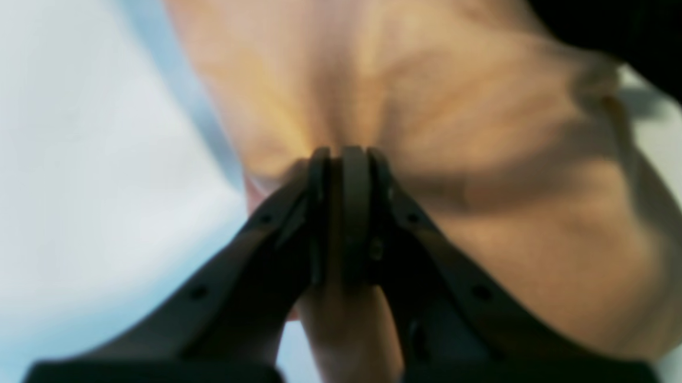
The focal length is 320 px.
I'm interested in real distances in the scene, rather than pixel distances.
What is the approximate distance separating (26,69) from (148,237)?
2.70 inches

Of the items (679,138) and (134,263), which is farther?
(679,138)

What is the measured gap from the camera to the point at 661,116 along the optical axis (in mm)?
151

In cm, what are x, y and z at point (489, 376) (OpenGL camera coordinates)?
(1.8, -2.3, -3.9)

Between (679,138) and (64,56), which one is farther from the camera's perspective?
(679,138)

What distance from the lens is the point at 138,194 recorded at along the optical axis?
0.10 m

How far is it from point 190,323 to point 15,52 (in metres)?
0.12

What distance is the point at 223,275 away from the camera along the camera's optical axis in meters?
0.07

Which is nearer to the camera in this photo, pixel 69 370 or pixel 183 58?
pixel 69 370

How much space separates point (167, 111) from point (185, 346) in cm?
8.6

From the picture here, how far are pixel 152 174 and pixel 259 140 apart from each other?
0.119ft

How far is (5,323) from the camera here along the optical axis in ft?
0.31

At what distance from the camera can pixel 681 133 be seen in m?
0.15

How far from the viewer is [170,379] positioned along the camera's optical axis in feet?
0.13

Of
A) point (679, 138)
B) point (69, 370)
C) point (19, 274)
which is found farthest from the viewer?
point (679, 138)

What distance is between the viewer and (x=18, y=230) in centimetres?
9.7

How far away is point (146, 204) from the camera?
4.10 inches

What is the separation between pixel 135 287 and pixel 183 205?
2.9cm

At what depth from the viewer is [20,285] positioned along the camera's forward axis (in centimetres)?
9.6

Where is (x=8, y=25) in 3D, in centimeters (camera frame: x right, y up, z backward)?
(-11.0, 5.5, -10.4)

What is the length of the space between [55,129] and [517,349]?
5.44 inches

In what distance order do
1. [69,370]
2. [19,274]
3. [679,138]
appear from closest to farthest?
[69,370]
[19,274]
[679,138]

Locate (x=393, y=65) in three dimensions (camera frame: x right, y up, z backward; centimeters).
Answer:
(2.2, 5.2, -13.0)
